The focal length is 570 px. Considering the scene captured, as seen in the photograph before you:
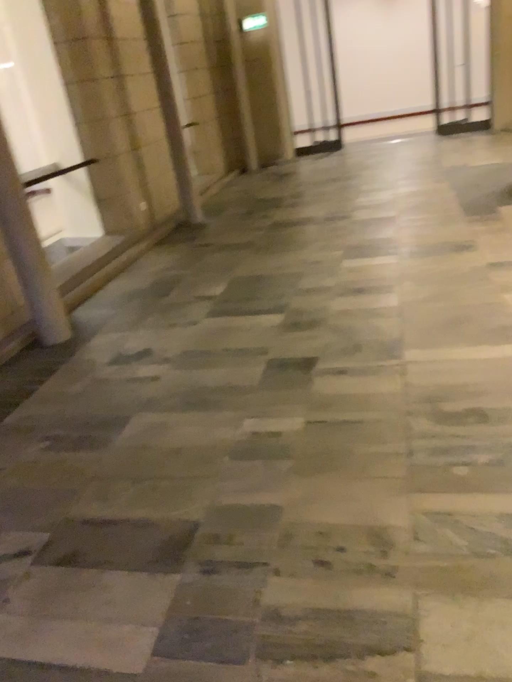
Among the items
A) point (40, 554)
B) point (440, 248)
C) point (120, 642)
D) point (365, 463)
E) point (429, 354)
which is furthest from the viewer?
point (440, 248)

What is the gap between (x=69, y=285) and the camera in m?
4.89

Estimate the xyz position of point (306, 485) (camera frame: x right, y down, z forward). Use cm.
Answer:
(20, 59, 224)

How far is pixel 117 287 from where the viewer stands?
16.3ft

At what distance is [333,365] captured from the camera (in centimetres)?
310

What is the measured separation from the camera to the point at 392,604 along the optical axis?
1688 mm

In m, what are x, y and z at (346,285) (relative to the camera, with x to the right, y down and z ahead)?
(0.67, -0.36, 4.20)

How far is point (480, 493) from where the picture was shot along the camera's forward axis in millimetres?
2057

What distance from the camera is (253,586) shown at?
1.83 meters

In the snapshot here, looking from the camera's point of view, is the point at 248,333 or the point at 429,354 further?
the point at 248,333

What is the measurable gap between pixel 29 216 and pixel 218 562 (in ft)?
9.31

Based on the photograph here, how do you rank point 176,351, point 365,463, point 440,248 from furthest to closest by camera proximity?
point 440,248 → point 176,351 → point 365,463

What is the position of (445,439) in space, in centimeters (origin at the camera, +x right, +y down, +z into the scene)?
(79, 44, 236)

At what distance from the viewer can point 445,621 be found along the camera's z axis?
1.62 meters

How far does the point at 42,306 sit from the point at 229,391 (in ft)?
5.46

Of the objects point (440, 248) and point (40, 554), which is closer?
point (40, 554)

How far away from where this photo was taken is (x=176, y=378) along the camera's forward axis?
323 centimetres

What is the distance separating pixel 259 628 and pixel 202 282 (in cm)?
335

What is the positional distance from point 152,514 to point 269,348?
4.64 feet

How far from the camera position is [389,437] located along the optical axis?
2436 millimetres

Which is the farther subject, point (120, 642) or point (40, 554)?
point (40, 554)

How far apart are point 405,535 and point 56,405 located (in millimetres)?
2054

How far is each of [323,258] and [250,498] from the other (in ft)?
9.79
